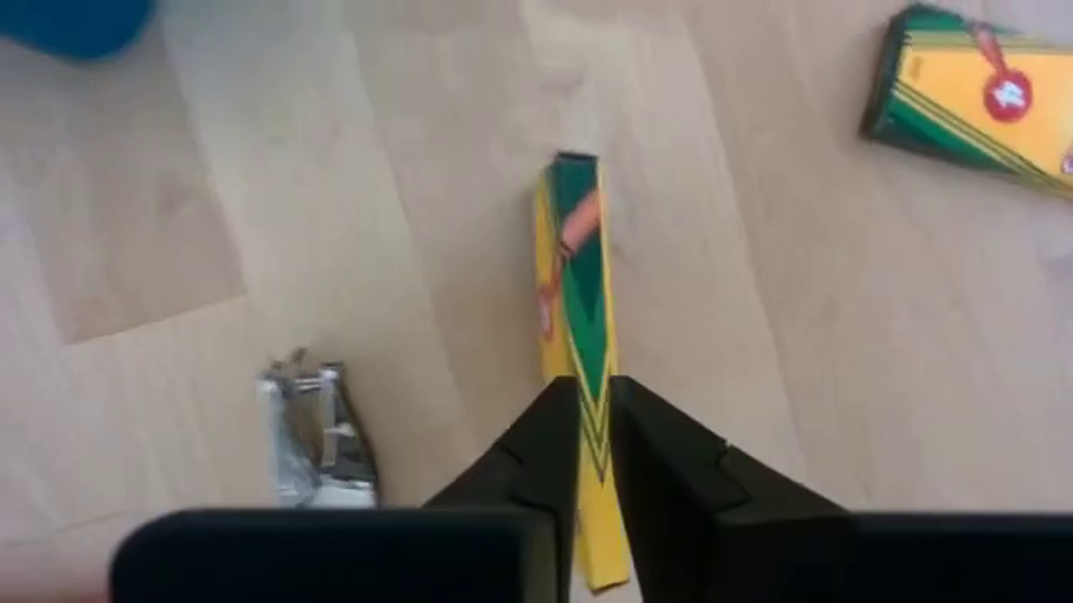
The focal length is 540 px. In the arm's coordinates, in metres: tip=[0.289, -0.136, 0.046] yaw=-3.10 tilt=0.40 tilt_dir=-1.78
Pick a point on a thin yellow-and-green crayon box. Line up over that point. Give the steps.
Thin yellow-and-green crayon box: at (575, 302)
Spot straight below the gripper: (558, 372)
Gap right in the picture ~ -0.003 m
Gap up in the picture ~ 0.019 m
Picture right, in the arm's axes = (cos(yaw), sin(yaw)) = (cos(-3.10), sin(-3.10)) = (-0.999, -0.042)
Picture up, in the arm's axes = (-sin(yaw), cos(yaw)) = (0.042, -0.999)
Move = gap right * picture right + gap up * picture up = -0.003 * (-0.999, -0.042) + 0.019 * (0.042, -0.999) = (0.004, -0.019) m
Target = tip + move = (0.289, -0.136) + (0.004, -0.019) = (0.293, -0.155) m
Length of the move = sqrt(0.004**2 + (-0.019)**2) = 0.019 m
Lined up to begin with (within 0.02 m)? 0.019 < 0.02, so yes
